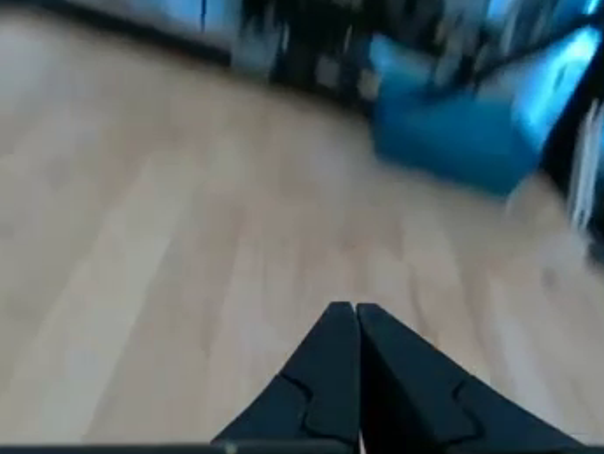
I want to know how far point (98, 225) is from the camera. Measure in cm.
39.7 cm.
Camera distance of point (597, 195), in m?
0.782 m.
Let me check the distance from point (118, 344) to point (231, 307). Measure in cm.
7.9 cm.
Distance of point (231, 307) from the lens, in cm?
37.0 cm.
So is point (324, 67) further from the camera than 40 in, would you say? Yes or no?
No.
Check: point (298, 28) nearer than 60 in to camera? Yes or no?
Yes.
